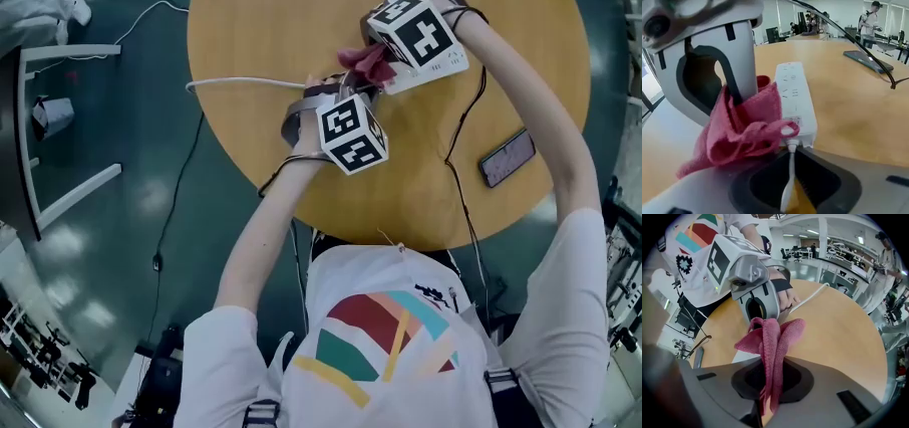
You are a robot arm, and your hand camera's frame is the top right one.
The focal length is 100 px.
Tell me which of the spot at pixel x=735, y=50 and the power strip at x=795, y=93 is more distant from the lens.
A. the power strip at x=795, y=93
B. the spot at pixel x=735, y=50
A
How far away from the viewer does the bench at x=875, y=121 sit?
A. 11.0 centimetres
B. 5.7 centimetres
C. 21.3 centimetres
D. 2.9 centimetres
A
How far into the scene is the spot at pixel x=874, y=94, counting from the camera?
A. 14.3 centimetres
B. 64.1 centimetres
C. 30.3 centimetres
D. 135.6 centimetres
A
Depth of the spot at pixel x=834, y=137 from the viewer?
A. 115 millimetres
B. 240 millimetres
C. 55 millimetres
A
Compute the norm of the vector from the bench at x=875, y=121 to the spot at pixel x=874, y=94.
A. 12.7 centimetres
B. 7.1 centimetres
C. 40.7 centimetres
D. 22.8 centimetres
B
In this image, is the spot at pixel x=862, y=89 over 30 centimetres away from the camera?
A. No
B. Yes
A
